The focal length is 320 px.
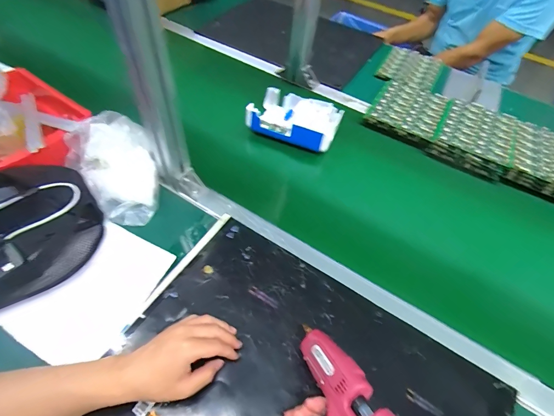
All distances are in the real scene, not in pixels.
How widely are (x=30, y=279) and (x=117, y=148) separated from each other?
244 mm

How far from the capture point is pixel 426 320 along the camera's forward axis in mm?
497

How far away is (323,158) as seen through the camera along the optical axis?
0.804 m

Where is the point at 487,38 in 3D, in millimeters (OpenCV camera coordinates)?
(661, -530, 992)

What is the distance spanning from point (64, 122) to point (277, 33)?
87.0 centimetres

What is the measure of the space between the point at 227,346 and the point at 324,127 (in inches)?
18.31

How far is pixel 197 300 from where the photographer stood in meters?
0.472

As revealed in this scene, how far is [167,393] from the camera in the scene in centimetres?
35.6

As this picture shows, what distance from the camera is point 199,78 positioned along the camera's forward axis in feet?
3.522

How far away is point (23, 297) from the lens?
0.456m

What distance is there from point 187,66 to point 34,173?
636mm

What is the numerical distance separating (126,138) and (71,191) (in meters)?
0.128

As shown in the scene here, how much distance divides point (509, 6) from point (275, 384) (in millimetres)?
1197

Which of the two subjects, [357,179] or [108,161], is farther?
[357,179]

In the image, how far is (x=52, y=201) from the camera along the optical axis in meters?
0.516

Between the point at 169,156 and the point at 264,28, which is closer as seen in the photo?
the point at 169,156

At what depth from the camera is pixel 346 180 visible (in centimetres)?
84.4

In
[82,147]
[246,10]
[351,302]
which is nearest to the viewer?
[351,302]

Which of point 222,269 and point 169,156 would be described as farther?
point 169,156

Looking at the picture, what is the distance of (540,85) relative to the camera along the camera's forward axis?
1.262 metres

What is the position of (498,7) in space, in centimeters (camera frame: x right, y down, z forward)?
(66.2, -60.0, 94.8)

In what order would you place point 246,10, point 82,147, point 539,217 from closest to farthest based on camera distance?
point 82,147 < point 539,217 < point 246,10

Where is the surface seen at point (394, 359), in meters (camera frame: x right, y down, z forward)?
(0.159, 0.206, 0.430)
